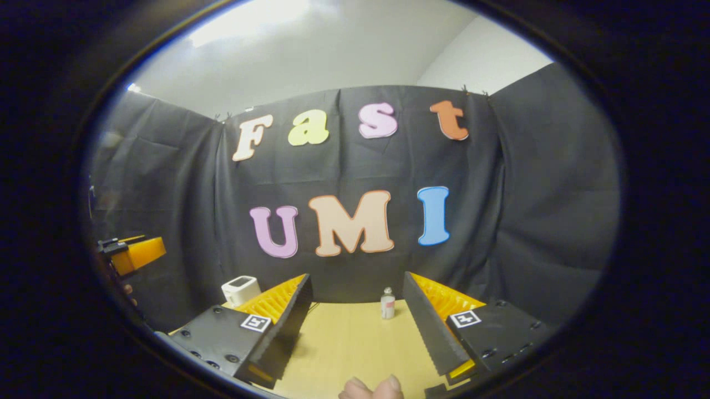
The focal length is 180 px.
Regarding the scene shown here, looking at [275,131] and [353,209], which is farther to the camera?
[275,131]

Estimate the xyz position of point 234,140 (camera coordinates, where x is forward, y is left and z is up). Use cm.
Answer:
(100.6, 89.3, 52.8)

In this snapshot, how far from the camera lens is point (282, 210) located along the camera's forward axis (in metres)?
0.865

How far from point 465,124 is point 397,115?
0.421 m

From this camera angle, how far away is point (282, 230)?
0.859m

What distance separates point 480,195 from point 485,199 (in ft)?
0.132

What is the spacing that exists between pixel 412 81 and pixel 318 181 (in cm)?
196.7

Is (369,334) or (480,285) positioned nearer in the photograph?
(369,334)

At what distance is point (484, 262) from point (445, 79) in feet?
5.929

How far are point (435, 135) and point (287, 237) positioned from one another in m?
0.987

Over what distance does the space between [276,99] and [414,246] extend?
1.855 meters

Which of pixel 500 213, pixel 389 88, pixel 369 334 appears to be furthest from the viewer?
pixel 389 88

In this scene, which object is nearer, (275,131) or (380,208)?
(380,208)

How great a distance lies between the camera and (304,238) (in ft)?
2.804

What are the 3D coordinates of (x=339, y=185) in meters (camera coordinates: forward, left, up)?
(0.861, 0.080, 0.100)

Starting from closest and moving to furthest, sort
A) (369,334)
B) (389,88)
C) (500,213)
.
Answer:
(369,334)
(500,213)
(389,88)

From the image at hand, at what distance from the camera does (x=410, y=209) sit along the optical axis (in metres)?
0.818

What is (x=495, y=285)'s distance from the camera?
67.5cm

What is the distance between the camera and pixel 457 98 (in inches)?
33.13

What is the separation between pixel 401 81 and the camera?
1.614 m

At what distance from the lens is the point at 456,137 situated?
2.628 feet

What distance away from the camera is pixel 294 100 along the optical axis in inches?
39.16

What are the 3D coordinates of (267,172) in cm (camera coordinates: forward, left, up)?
(91.0, 50.5, 20.2)
